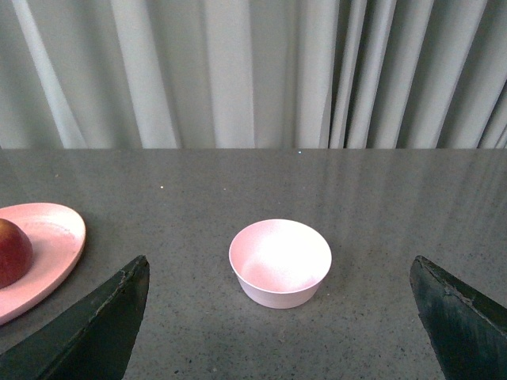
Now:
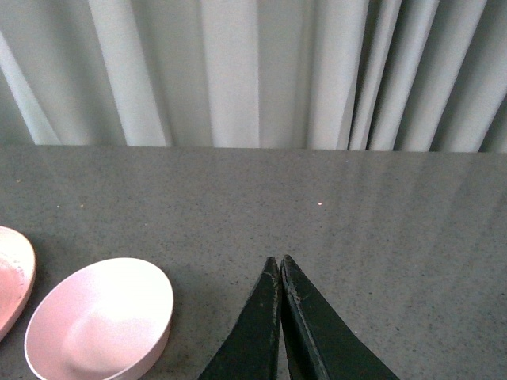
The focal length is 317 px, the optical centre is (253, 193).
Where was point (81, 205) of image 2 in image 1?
[111, 192]
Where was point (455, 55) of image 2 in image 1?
[408, 69]
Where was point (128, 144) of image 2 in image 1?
[144, 147]
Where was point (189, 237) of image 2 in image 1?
[200, 212]
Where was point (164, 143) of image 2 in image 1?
[175, 146]
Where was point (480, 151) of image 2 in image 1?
[437, 148]
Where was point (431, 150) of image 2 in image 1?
[397, 148]
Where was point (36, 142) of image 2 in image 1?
[65, 147]
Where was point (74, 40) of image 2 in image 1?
[102, 62]
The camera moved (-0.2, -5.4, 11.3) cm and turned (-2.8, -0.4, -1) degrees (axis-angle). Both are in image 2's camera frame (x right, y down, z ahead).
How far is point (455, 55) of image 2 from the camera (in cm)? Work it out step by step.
Match in image 1: (408, 69)
Lens distortion: small
Corrected for the turn = (408, 69) rotated by (2.8, 0.4, 1) degrees = (416, 53)
Parallax in x = 416 - 455 = -39 px
Pixels from centre = 416 - 253 = 163 px
Depth = (focal length · move right - pixels from centre · move ahead) / parallax = (317 · (-0.2) - 163 · 11.3) / (-39) = (-63.4 - 1841.9) / (-39) = -1905.3 / (-39) = 48.9 cm
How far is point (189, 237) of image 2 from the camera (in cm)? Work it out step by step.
Match in image 1: (200, 212)
Lens distortion: small
Corrected for the turn = (200, 212) rotated by (2.8, 0.4, 1) degrees = (202, 196)
Parallax in y = 196 - 237 = -41 px
Pixels from centre = 196 - 193 = 3 px
Depth = (focal length · move down - pixels from centre · move ahead) / parallax = (317 · (-5.4) - 3 · 11.3) / (-41) = (-1711.8 - 33.9) / (-41) = -1745.7 / (-41) = 42.6 cm
